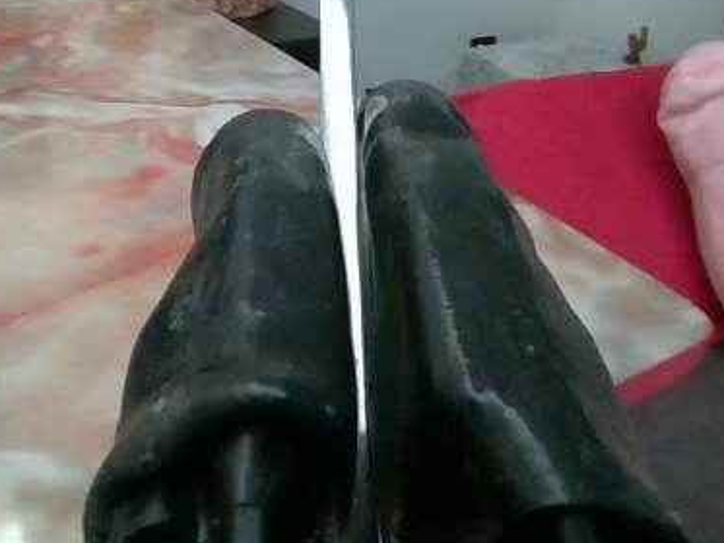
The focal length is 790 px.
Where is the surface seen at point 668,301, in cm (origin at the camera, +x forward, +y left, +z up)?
(33.9, -13.1, -1.3)

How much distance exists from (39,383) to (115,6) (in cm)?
46.9

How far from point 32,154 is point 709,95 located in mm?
548

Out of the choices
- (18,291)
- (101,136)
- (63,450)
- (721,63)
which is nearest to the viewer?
(63,450)

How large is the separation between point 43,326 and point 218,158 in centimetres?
21.7

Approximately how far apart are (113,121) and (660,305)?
0.300 m

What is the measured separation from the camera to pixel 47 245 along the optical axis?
320mm

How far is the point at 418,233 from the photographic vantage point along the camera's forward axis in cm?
6.9

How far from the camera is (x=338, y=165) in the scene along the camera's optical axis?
92 mm

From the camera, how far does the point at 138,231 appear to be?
1.102 feet

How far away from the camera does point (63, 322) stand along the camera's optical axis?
0.916 ft

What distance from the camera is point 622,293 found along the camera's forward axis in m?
0.342

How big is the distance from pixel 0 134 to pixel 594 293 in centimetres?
31.2

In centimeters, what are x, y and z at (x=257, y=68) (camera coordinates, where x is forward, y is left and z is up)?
(52.4, 7.2, 13.8)

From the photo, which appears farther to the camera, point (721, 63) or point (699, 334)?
point (721, 63)

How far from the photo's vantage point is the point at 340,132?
0.095 m

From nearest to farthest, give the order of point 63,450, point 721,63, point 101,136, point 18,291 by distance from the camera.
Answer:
point 63,450 → point 18,291 → point 101,136 → point 721,63

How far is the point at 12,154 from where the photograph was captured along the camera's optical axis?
15.21 inches

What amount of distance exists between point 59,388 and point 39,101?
256 millimetres

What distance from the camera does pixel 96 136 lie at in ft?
1.351

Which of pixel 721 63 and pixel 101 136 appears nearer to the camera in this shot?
pixel 101 136

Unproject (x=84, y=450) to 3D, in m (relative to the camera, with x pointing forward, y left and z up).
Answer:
(0.231, 0.084, -0.054)
